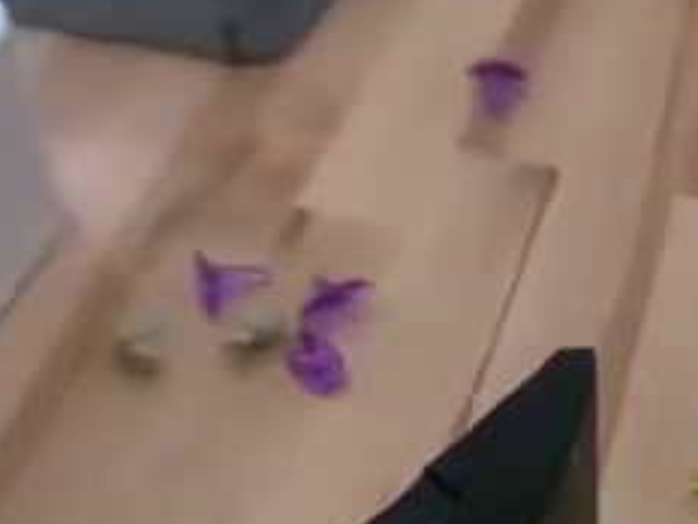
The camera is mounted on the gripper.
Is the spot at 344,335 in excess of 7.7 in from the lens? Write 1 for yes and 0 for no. 1
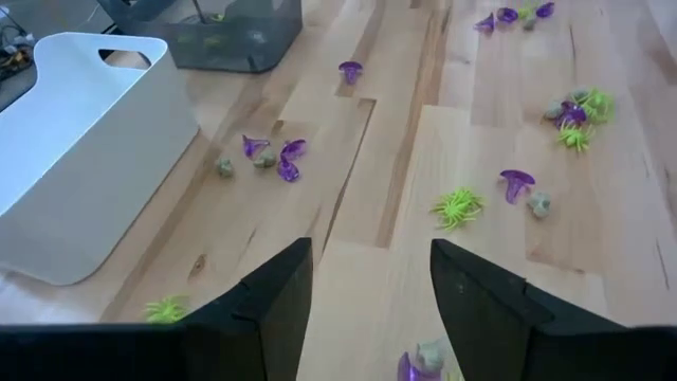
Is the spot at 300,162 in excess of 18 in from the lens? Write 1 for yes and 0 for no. 0
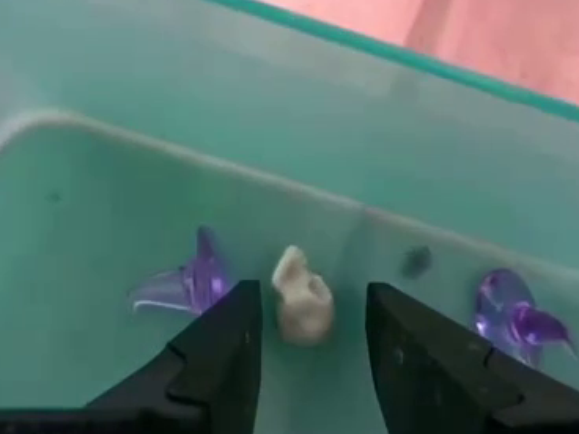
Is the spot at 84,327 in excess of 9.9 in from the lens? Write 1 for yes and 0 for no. 0
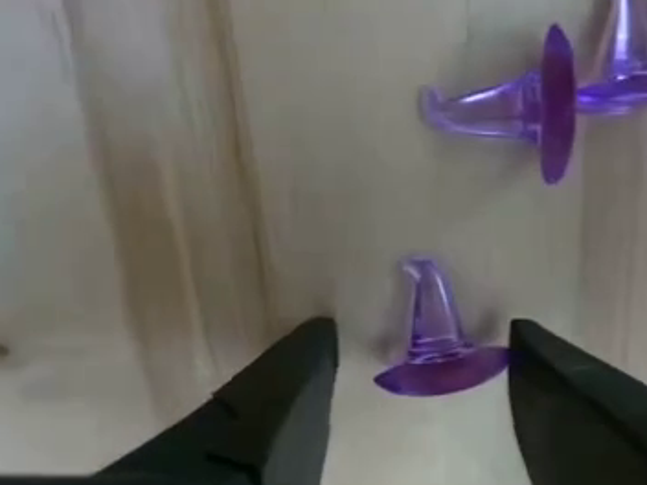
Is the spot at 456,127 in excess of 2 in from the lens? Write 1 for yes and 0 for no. 1
